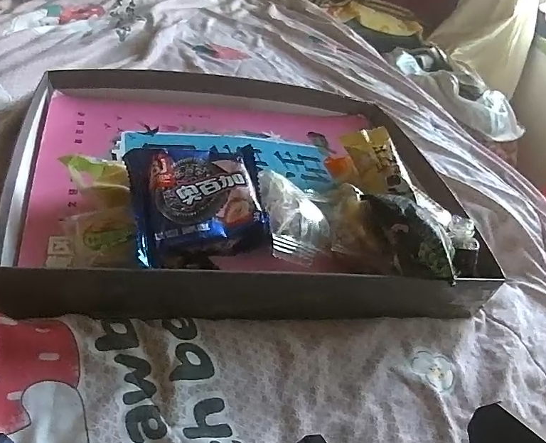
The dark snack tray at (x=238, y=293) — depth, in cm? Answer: Its depth is about 20.1 centimetres.
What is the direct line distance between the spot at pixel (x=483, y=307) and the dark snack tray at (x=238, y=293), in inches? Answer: Somewhere around 7.9 inches.
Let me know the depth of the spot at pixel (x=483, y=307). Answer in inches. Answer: Its depth is about 11.7 inches.
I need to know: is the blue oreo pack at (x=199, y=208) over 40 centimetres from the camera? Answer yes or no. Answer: no
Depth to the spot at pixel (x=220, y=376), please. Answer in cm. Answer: Maybe 18.6 centimetres.
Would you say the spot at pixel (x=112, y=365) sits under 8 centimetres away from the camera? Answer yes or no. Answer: no
